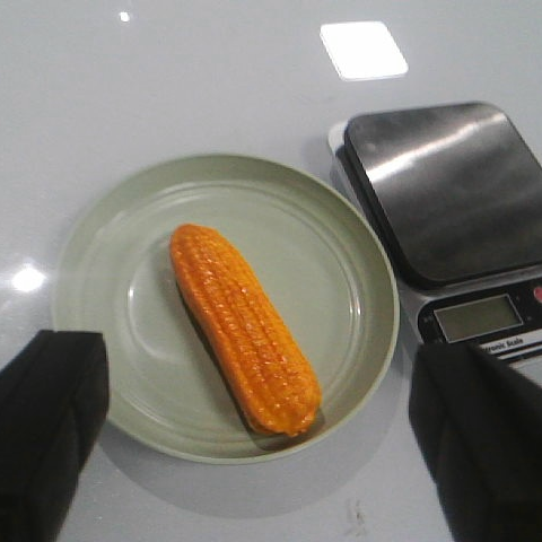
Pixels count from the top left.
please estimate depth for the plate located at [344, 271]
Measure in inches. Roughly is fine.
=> Roughly 14 inches
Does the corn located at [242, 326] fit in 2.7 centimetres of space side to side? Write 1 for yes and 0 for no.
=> 0
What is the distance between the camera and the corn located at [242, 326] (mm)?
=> Roughly 289 millimetres
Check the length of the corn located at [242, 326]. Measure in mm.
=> Roughly 134 millimetres
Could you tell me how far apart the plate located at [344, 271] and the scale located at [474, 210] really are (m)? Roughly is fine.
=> Roughly 0.10 metres
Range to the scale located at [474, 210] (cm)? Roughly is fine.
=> Roughly 37 centimetres
